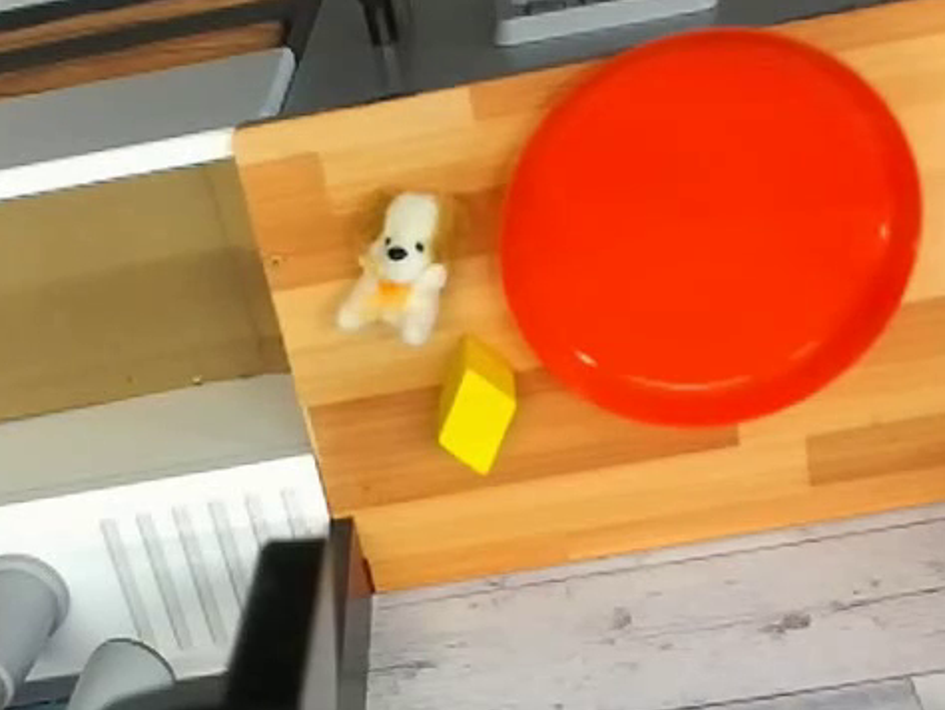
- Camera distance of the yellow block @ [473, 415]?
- 638mm.
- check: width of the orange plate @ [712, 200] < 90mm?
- No.
